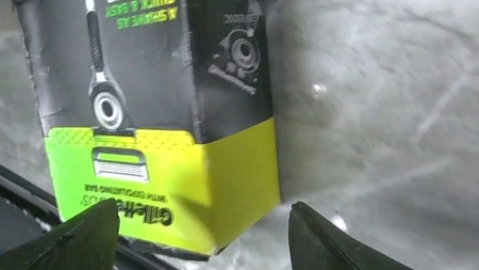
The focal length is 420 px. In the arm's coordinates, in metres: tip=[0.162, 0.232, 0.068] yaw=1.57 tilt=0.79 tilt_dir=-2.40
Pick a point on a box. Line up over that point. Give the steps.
Box: pixel (159, 124)
Spot straight below the gripper: (221, 198)
Error right in the image: about -0.023 m
Error up in the image: about 0.027 m
Image right, in the arm's axes = (cos(yaw), sin(yaw)) = (cos(1.57), sin(1.57)) = (0.001, 1.000)
Image up, in the arm's axes = (-sin(yaw), cos(yaw)) = (-1.000, 0.001)
Move = error right * image right + error up * image up = -0.023 * (0.001, 1.000) + 0.027 * (-1.000, 0.001) = (-0.027, -0.023) m
Goal = tip + move = (0.162, 0.232) + (-0.027, -0.023) = (0.135, 0.209) m
Distance to move = sqrt((-0.027)^2 + (-0.023)^2) = 0.035 m
Lined up to begin with (within 0.02 m)? 0.035 >= 0.02, so no
